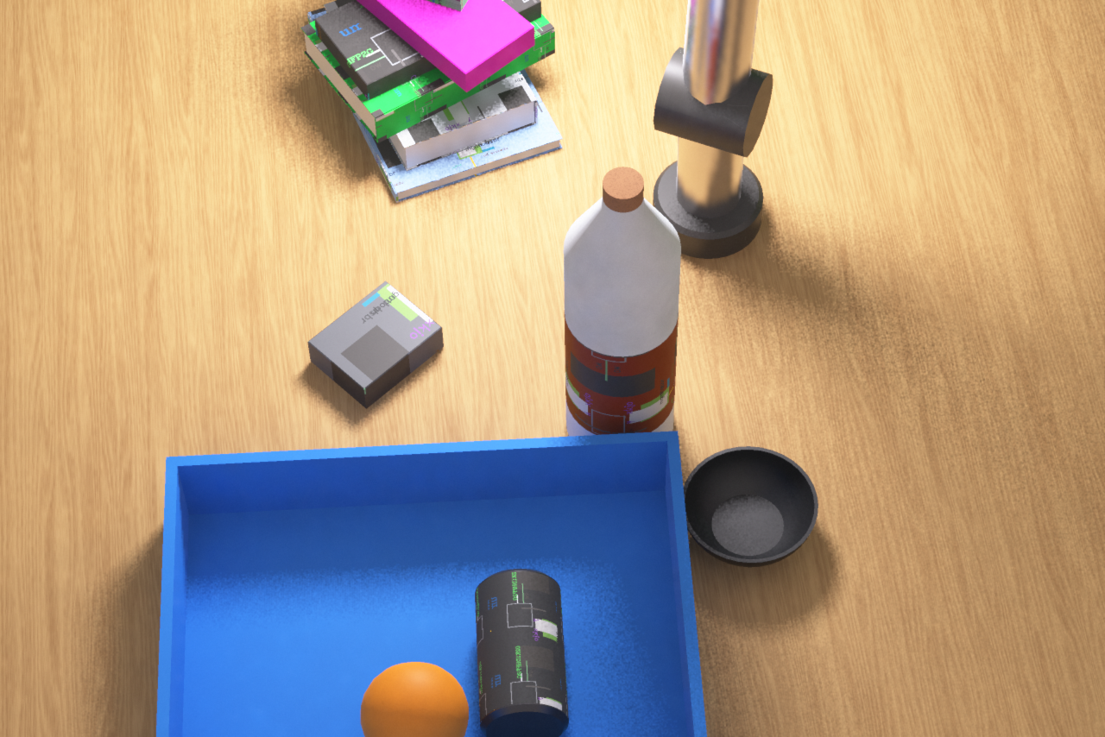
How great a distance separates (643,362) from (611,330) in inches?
2.04

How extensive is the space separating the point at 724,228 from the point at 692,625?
0.409 m

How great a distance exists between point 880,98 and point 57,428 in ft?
2.556

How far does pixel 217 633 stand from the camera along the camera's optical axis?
2082 mm

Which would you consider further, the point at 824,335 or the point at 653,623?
the point at 824,335

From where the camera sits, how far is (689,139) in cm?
218.4

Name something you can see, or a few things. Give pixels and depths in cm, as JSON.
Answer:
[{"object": "can", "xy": [520, 655], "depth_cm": 199.2}, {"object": "bottle", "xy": [621, 313], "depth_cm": 199.6}]

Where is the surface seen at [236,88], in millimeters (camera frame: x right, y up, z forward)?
(-284, 251, 2404)

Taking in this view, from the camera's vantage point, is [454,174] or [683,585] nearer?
[683,585]

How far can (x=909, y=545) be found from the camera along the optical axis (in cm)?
212.2

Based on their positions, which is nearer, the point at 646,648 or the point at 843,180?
the point at 646,648

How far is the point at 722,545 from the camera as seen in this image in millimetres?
2120

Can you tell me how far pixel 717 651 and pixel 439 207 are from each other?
494 millimetres

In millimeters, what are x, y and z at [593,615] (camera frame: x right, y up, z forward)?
(32, -192, 2086)

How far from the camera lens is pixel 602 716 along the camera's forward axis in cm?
203.6

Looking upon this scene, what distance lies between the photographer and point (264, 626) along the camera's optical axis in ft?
6.838

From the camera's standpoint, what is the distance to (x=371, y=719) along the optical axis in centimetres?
196.7

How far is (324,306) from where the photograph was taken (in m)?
2.264
